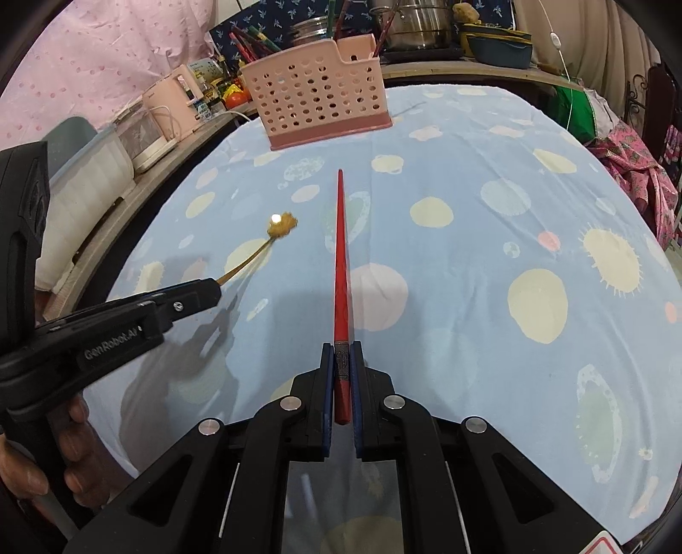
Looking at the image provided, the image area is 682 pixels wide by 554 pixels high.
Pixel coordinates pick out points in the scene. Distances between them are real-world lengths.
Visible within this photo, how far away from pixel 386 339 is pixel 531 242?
125 millimetres

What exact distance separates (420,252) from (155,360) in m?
0.23

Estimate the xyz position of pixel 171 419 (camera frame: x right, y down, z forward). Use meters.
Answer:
(-0.122, 0.095, 0.142)

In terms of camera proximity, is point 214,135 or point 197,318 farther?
point 214,135

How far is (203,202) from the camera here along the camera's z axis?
0.32 meters

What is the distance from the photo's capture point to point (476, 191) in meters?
0.19

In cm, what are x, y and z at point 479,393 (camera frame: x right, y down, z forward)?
(6.8, 5.3, 11.1)

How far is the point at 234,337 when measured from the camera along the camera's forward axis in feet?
0.56

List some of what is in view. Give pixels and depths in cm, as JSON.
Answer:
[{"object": "red chopstick", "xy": [340, 256], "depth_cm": 16.9}, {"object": "pink perforated utensil basket", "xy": [320, 105], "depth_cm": 29.4}, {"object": "blue cloth", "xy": [512, 213], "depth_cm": 16.9}, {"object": "spoon", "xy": [273, 239], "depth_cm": 22.2}]

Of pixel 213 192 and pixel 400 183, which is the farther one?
pixel 213 192

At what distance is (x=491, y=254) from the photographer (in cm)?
15.5

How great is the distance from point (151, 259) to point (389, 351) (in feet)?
1.03

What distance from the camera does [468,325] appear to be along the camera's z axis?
133 millimetres

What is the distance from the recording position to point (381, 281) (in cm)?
16.7

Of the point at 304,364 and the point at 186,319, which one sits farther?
the point at 186,319

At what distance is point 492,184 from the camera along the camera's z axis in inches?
7.59

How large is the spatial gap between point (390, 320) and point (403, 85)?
736 millimetres

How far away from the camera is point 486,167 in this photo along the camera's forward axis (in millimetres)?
207
